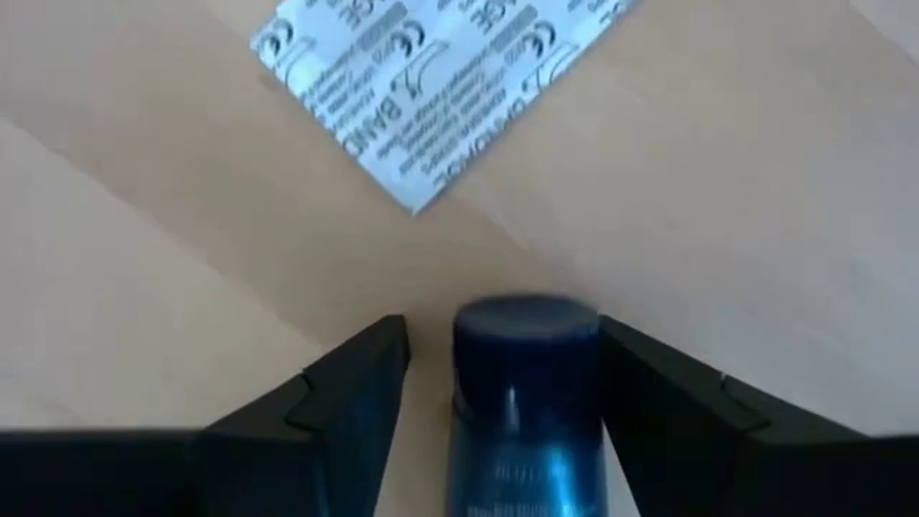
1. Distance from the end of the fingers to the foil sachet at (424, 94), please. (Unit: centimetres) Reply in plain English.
The distance separating the foil sachet at (424, 94) from the fingertips is 5.8 centimetres.
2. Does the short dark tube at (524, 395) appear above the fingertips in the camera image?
No.
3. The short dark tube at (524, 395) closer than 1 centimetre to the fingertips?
No.
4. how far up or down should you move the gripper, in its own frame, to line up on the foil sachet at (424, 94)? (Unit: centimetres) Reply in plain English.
The gripper's vertical error to the foil sachet at (424, 94), expressed in its own frame, is 5.3 centimetres up.
